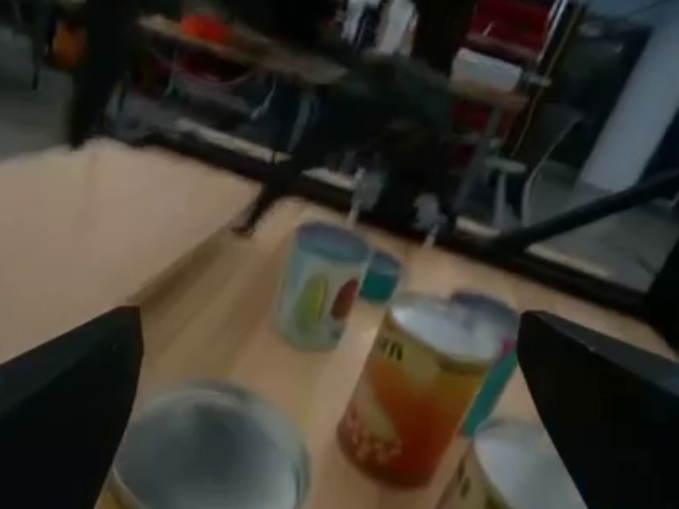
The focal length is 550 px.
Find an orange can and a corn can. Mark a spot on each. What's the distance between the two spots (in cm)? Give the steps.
Orange can: at (428, 359), depth ≈ 28.5 cm
Corn can: at (511, 494), depth ≈ 20.2 cm
Gap across the image ≈ 3.5 cm
Depth gap = 28.5 − 20.2 = 8.3 cm
Straight-line distance = √(gap across the image² + depth gap²) = √(3.5² + 8.3²) = 9.0 cm
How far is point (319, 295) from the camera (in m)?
0.40
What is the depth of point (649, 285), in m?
0.71
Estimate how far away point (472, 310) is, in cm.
37.5
